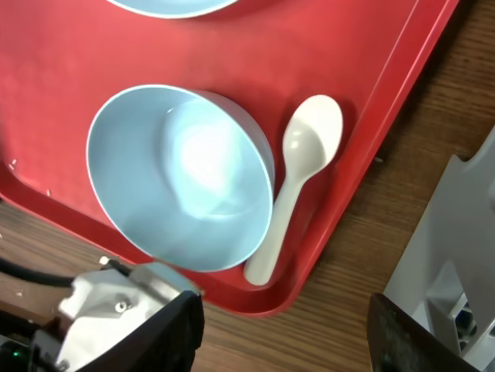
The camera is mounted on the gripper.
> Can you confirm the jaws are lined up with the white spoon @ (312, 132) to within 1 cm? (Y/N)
N
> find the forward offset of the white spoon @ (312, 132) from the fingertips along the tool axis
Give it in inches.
Still 4.7 in.
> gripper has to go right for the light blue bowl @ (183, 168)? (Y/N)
N
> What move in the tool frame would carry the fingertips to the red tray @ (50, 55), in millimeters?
It's 163 mm left, 58 mm up and 175 mm forward in the gripper's frame.
